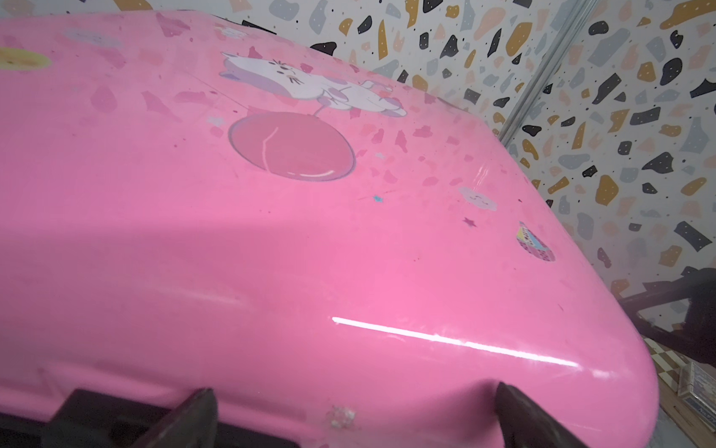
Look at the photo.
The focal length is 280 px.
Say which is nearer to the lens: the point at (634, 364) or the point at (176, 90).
point at (634, 364)
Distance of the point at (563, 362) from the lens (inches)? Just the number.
3.8
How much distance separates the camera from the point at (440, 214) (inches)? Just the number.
5.6
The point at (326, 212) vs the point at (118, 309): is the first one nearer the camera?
No.
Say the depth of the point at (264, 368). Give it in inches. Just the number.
3.2
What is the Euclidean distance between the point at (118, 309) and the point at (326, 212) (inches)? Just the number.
2.8
